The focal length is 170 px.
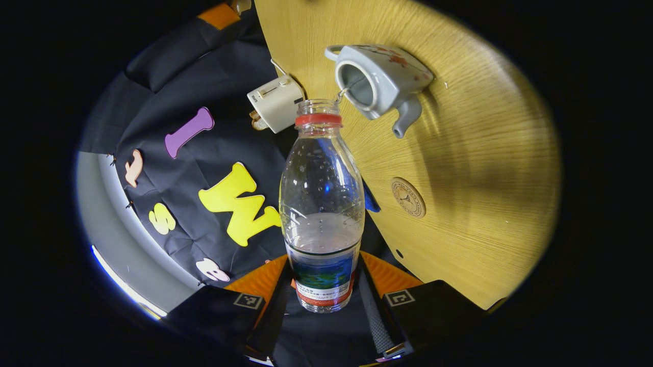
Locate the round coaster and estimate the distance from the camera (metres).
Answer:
(408, 197), 0.321 metres

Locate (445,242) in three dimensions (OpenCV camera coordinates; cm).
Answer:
(25.1, 13.3, 25.6)

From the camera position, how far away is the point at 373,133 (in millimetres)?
292

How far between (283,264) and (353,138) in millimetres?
353

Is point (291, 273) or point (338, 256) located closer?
point (338, 256)

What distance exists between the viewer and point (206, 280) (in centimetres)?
67.5

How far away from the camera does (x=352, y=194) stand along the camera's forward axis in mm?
91

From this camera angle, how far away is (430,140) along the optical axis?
0.560 feet

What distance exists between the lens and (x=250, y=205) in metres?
0.608

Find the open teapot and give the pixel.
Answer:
[380,81]

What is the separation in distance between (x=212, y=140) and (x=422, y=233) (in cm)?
83.2

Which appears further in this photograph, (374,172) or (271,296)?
(374,172)

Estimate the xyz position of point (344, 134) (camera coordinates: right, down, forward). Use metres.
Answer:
(0.051, -0.159, 0.417)

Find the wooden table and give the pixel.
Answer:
(484,178)

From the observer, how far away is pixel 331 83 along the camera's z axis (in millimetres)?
267

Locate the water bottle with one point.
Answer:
(322,204)

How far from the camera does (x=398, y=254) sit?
655mm

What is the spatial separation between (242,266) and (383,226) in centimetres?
74.2

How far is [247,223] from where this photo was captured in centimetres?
62.1

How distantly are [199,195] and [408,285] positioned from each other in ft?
2.621
